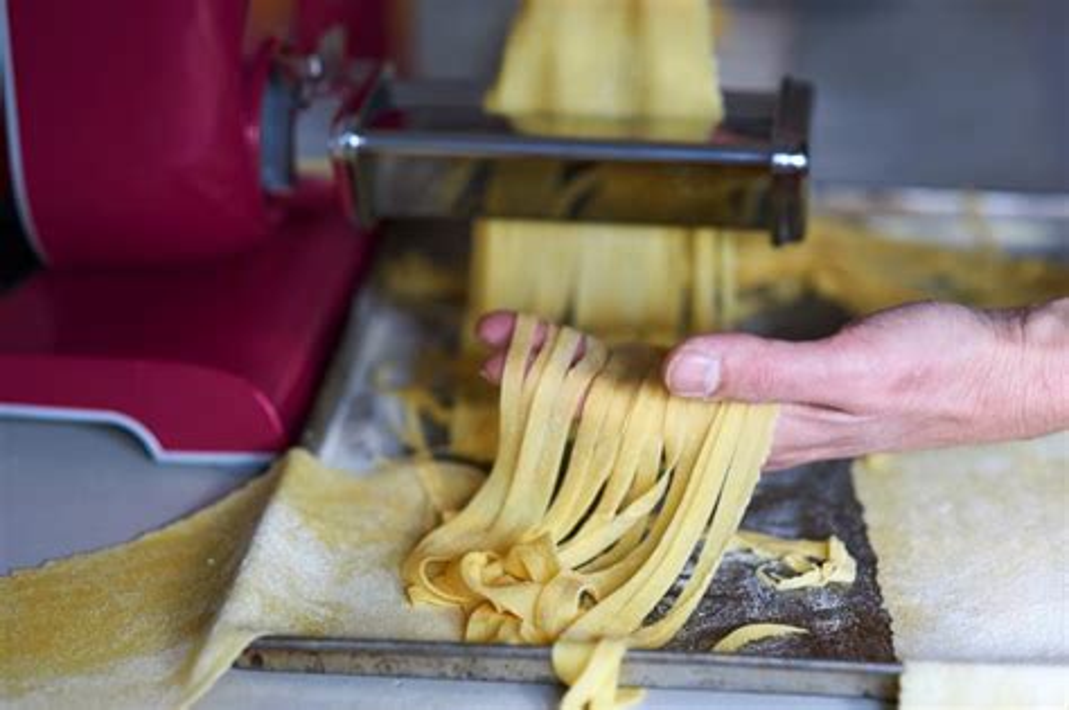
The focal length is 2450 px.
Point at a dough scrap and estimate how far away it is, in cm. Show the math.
Position in the image: (799, 560)
Endpoints: (731, 548), (855, 571)
Apparent size = sqrt((855 - 731)^2 + (571 - 548)^2) = 126 px
Physical size: about 4.4 cm
Distance from the camera = focal length * physical size / apparent size = 2450 * 4.4 / 126 = 85.6 cm
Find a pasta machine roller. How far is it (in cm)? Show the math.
Position in the image: (571, 161)
Endpoints: (332, 152), (806, 170)
Apparent size = sqrt((806 - 332)^2 + (170 - 152)^2) = 474 px
Physical size: about 18.2 cm
Distance from the camera = focal length * physical size / apparent size = 2450 * 18.2 / 474 = 94.1 cm
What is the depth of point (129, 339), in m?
0.95
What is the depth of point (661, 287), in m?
1.02
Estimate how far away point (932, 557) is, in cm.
86.6
